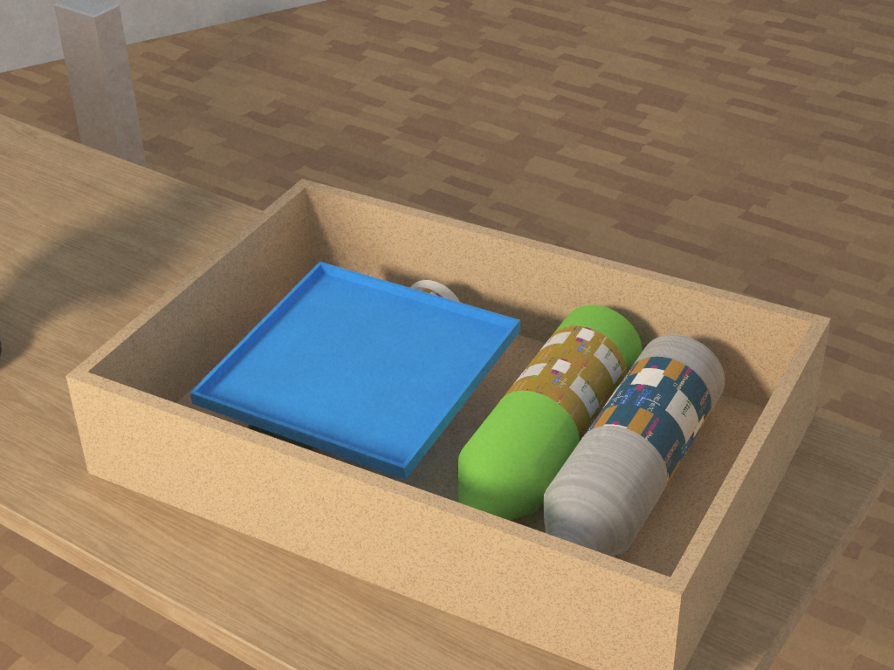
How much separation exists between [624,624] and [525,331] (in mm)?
476

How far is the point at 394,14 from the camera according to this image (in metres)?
4.39

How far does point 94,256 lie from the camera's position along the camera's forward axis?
1.69 metres

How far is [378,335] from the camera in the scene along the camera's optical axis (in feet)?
4.67

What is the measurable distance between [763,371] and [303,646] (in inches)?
21.05

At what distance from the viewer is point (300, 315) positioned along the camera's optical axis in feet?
4.77

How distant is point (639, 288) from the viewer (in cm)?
142.8

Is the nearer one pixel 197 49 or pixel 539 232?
pixel 539 232

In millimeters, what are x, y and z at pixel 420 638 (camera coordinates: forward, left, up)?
(1203, 23, -257)

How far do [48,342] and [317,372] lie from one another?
1.168ft

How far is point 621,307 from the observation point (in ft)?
4.77

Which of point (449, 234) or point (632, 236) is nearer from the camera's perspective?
point (449, 234)

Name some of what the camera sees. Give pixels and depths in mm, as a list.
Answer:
- bottle [546, 413]: 1303 mm

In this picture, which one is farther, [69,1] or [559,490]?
[69,1]

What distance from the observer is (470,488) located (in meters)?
1.25

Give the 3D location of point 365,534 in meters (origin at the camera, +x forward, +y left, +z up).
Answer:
(1.222, 0.070, -0.172)

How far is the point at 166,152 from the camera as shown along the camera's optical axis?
3719 millimetres

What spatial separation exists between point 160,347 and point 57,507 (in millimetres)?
184
